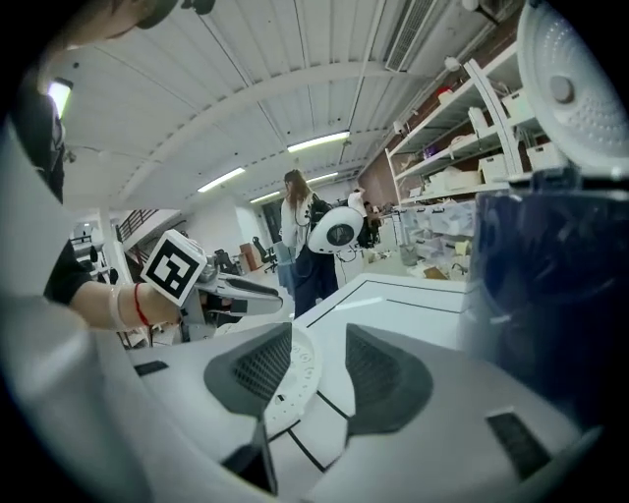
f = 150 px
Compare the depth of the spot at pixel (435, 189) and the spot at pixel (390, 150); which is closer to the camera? It's the spot at pixel (435, 189).
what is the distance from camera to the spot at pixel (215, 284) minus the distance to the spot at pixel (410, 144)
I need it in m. Roughly -1.54 m.
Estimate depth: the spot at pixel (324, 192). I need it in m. About 5.44 m from the camera.
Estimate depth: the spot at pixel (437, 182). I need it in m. Estimated at 1.33 m.
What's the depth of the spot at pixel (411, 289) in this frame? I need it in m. About 0.34 m.
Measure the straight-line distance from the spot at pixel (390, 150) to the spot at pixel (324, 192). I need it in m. They're about 2.89 m apart.
